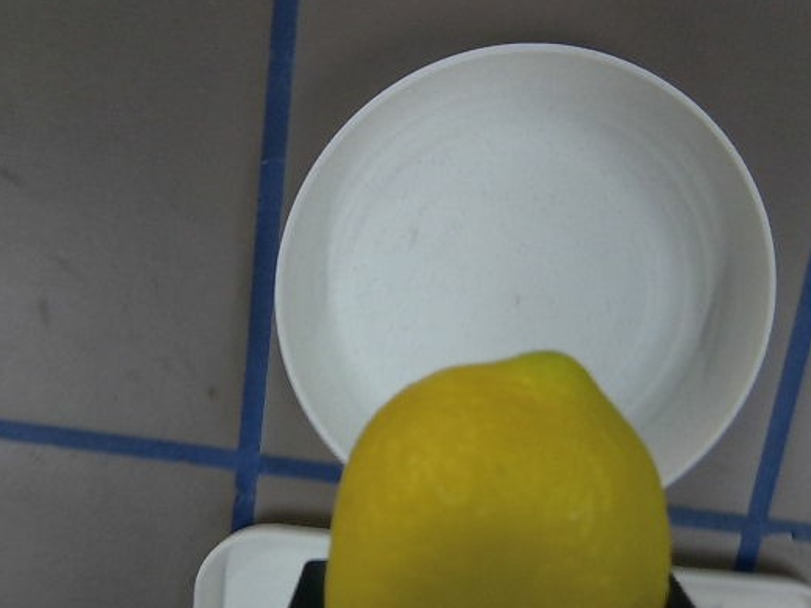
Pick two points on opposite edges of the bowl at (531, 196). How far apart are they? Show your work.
Actual size ~ 19.5 cm
Edges: (282, 240), (773, 275)
Apparent size = sqrt((773 - 282)**2 + (275 - 240)**2) = 492 px
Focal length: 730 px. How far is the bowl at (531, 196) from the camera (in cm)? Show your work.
Distance from the camera = focal length * actual size / apparent size = 730 * 19.5 / 492 = 28.9 cm
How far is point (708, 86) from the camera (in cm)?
29.6
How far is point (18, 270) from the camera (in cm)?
31.3
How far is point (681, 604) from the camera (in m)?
0.130
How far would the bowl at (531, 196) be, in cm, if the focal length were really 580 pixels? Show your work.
Distance from the camera = focal length * actual size / apparent size = 580 * 19.5 / 492 = 23.0 cm
